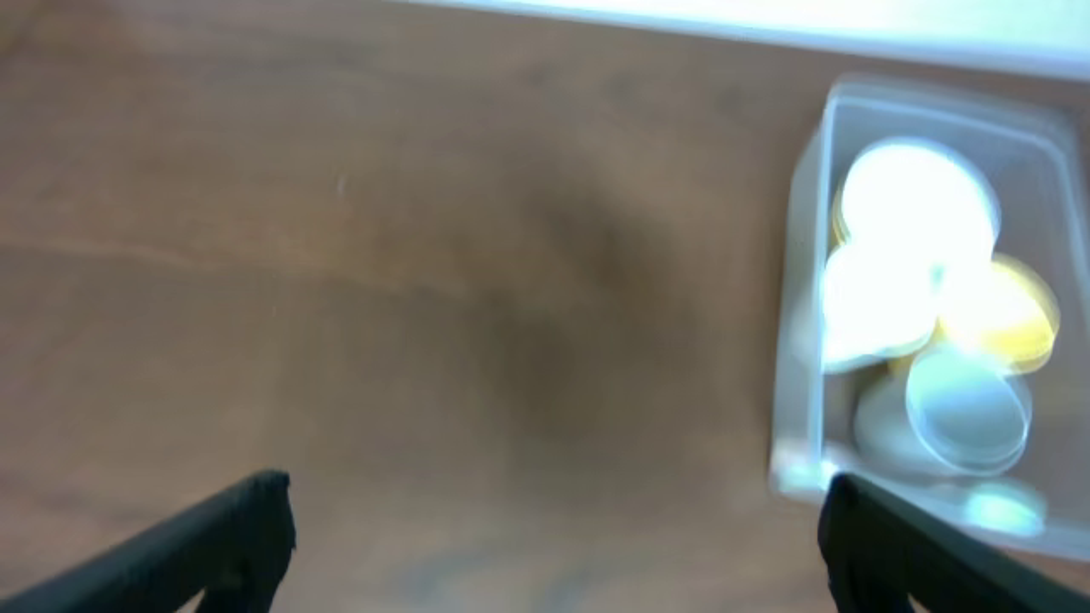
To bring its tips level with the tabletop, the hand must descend 319 millimeters.
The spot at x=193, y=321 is 0 millimeters above the tabletop.
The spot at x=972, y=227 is 70 millimeters above the tabletop.
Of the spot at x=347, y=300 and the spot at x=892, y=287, the spot at x=892, y=287 is higher.
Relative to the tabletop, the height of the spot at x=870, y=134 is 64 millimeters.
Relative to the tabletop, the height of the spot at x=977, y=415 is 77 millimeters.
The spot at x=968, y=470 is 79 millimeters above the tabletop.
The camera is 420 millimeters above the tabletop.
